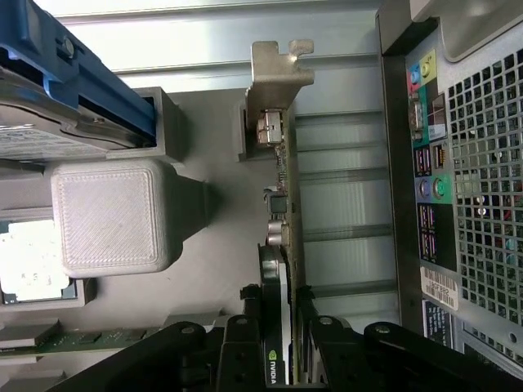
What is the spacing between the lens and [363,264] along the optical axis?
0.738 ft

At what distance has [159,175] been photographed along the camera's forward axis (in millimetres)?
78

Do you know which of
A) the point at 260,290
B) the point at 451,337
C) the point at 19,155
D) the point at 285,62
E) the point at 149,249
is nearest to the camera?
the point at 149,249

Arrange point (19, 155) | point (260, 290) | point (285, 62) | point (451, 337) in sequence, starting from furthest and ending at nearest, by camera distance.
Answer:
1. point (451, 337)
2. point (19, 155)
3. point (260, 290)
4. point (285, 62)

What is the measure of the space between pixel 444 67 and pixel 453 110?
2.4 cm

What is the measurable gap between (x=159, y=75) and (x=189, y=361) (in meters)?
0.191

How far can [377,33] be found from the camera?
213mm

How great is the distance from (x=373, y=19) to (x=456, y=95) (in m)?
0.097

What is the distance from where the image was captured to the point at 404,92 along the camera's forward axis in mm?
206

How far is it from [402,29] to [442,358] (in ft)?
0.559

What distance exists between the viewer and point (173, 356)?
0.298ft

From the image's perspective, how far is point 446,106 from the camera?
0.169 metres

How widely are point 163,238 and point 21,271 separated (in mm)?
178

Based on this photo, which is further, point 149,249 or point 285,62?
point 285,62

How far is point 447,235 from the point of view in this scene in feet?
0.581

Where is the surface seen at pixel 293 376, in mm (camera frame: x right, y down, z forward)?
(14, 77, 139)

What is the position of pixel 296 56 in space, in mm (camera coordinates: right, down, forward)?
(11, -44, 97)

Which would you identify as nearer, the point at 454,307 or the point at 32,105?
the point at 32,105

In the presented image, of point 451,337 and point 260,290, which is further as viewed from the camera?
point 451,337

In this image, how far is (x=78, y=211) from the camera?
3.02 inches

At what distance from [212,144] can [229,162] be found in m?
0.017

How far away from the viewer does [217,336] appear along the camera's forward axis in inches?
4.05

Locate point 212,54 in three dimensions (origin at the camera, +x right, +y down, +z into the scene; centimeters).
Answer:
(-3.3, -10.0, 22.1)
